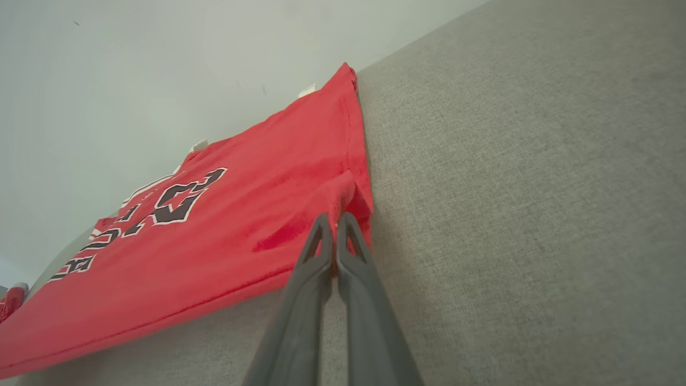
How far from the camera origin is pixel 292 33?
0.466 meters

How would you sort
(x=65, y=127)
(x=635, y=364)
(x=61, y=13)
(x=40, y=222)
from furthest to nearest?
1. (x=40, y=222)
2. (x=65, y=127)
3. (x=61, y=13)
4. (x=635, y=364)

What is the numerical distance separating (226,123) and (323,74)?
21.9 cm

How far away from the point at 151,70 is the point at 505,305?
0.619 m

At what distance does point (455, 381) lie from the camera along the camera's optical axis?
0.100 meters

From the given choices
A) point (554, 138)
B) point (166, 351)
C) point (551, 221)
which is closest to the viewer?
point (551, 221)

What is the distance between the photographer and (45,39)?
456 mm

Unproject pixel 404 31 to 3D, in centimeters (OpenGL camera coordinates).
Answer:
(10.1, 26.1, -46.4)

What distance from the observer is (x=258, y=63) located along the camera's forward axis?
19.46 inches

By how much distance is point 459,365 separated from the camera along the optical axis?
0.102 metres

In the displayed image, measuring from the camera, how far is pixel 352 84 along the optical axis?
30.4 cm

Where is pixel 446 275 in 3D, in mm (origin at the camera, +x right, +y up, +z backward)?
(49, -39, -126)

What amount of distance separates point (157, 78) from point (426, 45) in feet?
1.545

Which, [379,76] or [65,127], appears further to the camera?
[65,127]

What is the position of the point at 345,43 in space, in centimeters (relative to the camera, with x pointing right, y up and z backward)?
(0.5, 24.8, -47.6)

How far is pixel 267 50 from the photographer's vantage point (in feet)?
1.580

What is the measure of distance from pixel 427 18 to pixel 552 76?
339 mm

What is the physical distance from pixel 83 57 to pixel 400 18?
1.782ft

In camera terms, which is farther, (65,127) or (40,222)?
(40,222)

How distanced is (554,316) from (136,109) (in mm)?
688

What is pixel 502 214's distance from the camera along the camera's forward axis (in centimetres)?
13.3

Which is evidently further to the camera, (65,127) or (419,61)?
(65,127)

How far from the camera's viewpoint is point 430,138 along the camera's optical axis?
0.628ft
